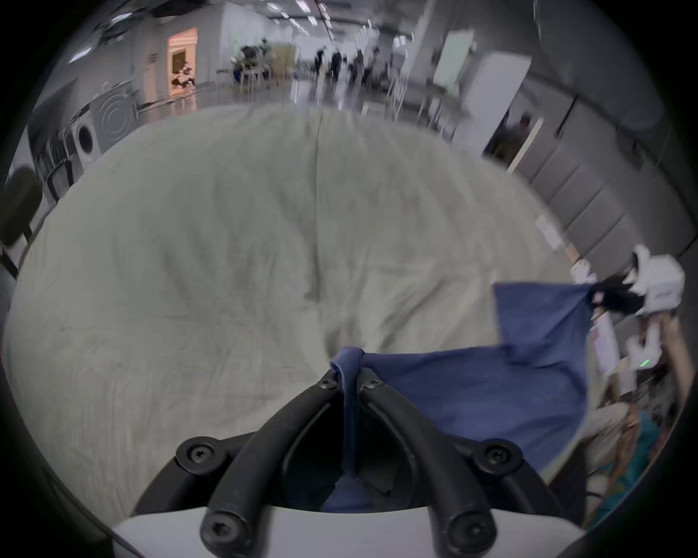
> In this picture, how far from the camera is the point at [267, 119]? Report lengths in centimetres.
42.4
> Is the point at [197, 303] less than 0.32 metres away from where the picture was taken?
yes
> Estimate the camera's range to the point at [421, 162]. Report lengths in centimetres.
43.3
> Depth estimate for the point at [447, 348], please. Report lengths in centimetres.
19.3
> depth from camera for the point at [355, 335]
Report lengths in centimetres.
17.9
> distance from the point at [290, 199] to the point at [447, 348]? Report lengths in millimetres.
258
